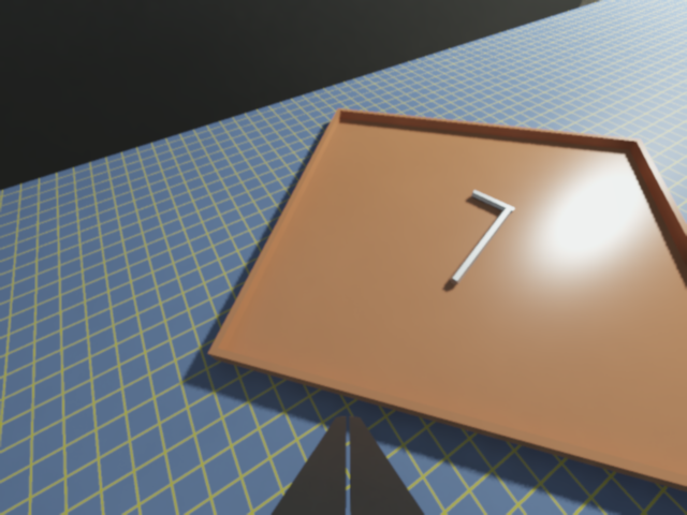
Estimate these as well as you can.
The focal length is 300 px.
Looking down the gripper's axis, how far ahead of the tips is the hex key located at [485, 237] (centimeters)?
That'd be 11.6 cm.

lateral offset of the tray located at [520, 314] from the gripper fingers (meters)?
It's 0.104 m to the right.

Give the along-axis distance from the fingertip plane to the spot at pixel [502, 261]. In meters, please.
About 0.110 m, forward only.

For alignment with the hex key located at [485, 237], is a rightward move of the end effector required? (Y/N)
Y

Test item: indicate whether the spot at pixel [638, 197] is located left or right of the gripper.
Right, no doubt.

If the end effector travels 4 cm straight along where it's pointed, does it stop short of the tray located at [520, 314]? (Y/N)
Y

